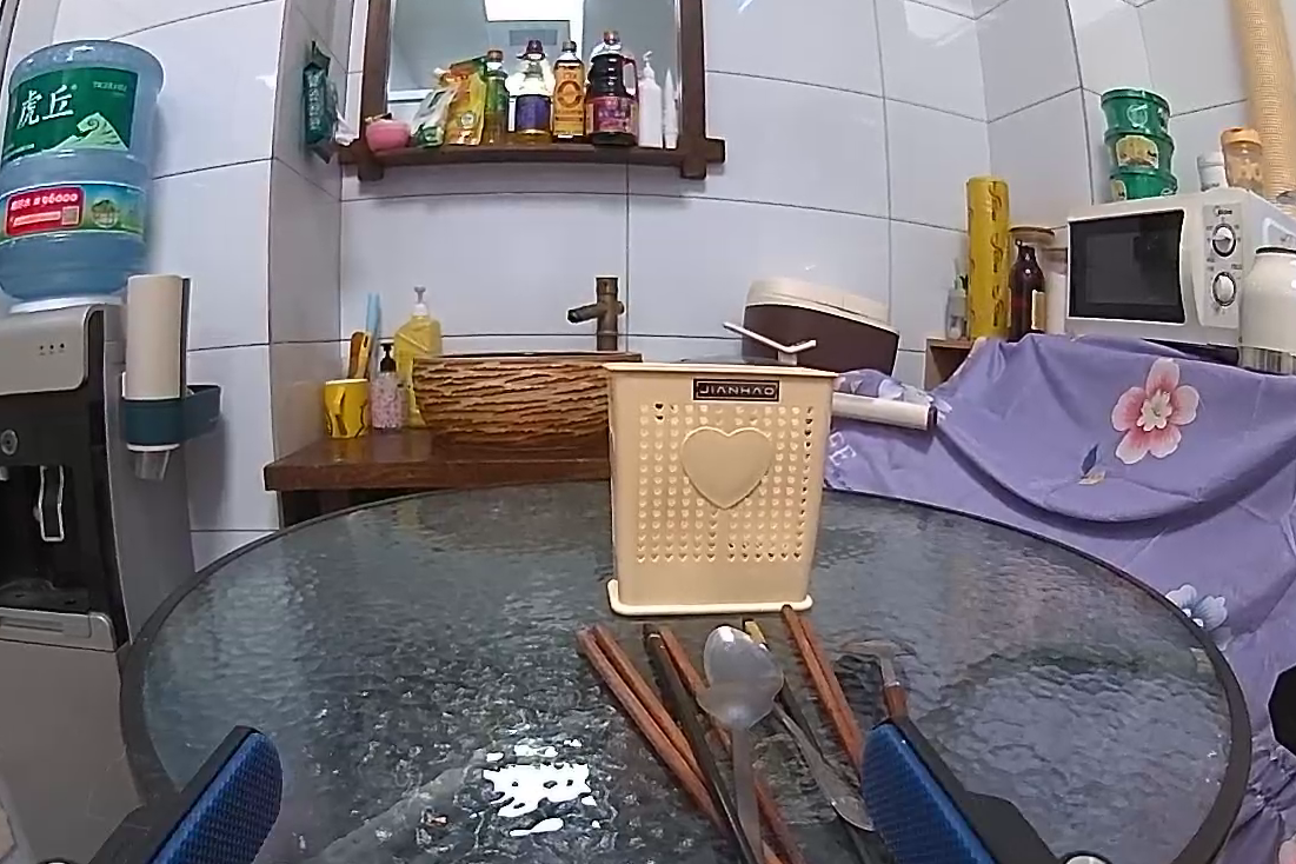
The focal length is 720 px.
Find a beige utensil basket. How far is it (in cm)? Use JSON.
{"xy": [716, 457], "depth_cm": 42.9}
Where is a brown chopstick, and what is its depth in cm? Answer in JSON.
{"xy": [683, 664], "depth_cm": 37.5}
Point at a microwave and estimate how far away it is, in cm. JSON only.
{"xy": [1161, 271], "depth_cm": 82.2}
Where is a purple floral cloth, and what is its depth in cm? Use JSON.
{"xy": [1167, 463], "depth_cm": 71.9}
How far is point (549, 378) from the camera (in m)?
1.035
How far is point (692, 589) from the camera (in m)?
0.455
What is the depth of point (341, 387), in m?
1.253
